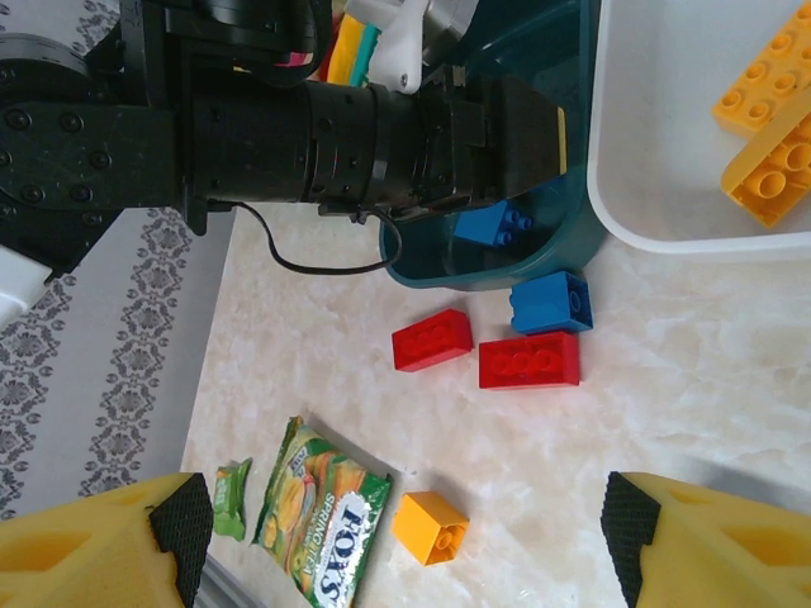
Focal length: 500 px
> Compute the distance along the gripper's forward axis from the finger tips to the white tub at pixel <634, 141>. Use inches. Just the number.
9.0
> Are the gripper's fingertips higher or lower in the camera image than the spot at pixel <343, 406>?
lower
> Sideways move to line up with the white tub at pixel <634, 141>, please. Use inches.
5.2 to the right
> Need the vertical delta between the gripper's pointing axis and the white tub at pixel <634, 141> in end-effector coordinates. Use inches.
1.4 up
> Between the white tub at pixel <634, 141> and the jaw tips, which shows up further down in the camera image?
the jaw tips
